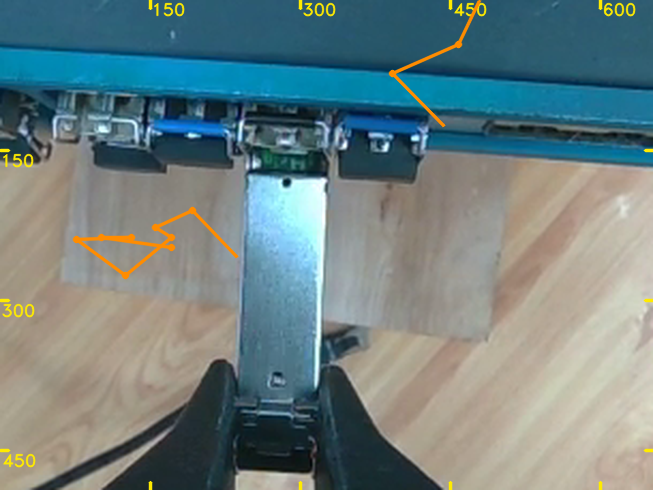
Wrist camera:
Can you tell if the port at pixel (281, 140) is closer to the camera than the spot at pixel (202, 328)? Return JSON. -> {"answer": true}
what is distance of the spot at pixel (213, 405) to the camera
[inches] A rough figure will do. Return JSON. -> {"answer_in": 5}
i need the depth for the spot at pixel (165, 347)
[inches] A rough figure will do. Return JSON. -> {"answer_in": 17}
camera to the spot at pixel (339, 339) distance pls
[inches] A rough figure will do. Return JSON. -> {"answer_in": 17}
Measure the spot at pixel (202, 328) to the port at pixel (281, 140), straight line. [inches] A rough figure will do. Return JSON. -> {"answer_in": 13}
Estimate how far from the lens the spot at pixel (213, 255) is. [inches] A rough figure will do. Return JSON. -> {"answer_in": 17}
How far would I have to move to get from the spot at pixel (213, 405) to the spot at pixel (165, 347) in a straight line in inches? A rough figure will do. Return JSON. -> {"answer_in": 13}
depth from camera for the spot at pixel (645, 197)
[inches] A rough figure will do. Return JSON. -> {"answer_in": 17}
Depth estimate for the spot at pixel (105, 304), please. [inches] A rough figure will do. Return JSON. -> {"answer_in": 17}
